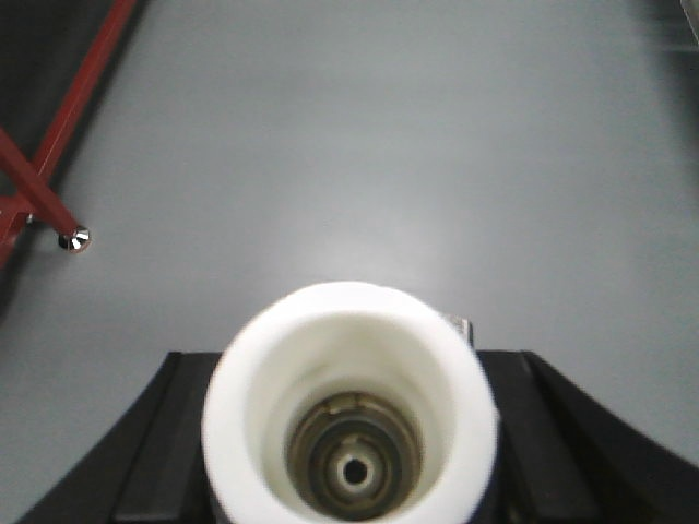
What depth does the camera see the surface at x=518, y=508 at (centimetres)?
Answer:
9.1 centimetres
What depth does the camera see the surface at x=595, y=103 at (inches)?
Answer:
62.3 inches
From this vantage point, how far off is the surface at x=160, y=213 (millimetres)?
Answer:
1479 millimetres
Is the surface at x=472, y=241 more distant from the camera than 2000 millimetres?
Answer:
no
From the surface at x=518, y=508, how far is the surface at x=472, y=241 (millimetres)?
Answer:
1312 millimetres
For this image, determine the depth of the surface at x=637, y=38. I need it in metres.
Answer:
1.702 metres
